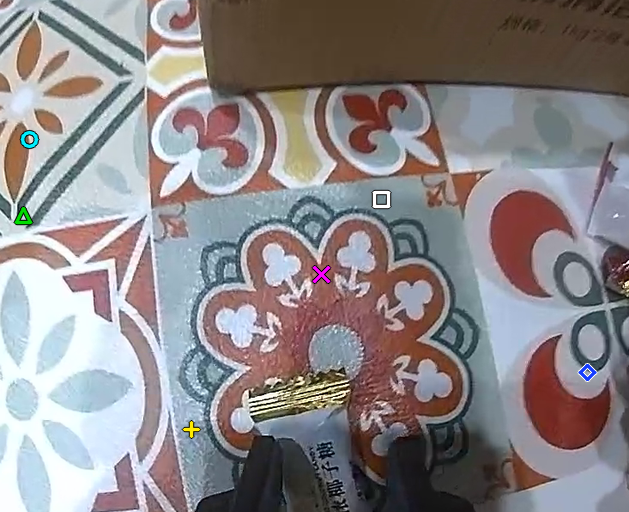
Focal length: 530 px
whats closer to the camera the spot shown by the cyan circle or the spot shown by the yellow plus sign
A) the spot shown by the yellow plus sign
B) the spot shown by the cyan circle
A

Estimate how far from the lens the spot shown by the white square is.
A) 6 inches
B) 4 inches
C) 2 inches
A

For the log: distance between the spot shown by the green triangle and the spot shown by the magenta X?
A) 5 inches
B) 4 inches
B

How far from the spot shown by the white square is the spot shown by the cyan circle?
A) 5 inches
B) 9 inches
A

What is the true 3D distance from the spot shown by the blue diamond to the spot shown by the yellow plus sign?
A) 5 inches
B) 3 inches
A

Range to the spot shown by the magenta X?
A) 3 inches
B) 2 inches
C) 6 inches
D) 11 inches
C

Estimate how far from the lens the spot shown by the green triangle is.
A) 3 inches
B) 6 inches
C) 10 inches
B

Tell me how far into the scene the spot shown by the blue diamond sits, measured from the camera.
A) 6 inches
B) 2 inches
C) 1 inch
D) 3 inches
A

